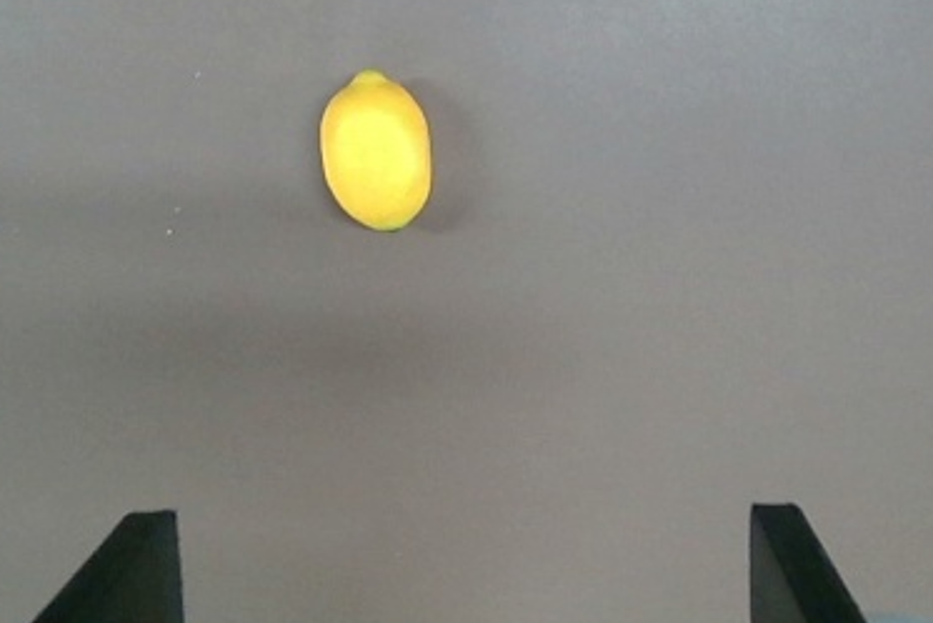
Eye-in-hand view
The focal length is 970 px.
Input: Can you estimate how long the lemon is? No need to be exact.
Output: Approx. 3 in.
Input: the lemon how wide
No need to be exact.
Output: Approx. 2 in.
